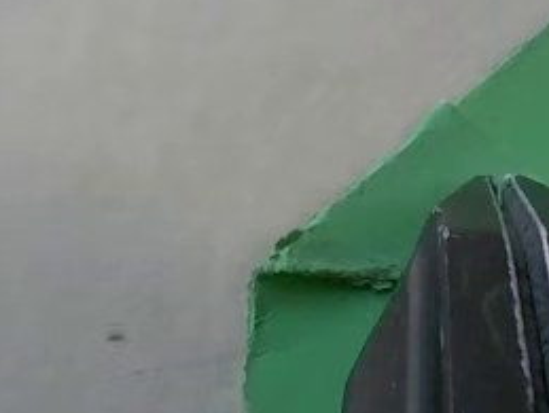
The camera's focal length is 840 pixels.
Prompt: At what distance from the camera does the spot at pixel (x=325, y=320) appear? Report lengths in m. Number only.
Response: 0.094

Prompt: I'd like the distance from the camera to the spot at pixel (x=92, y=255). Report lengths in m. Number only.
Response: 0.104

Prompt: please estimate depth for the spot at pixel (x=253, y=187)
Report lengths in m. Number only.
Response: 0.106

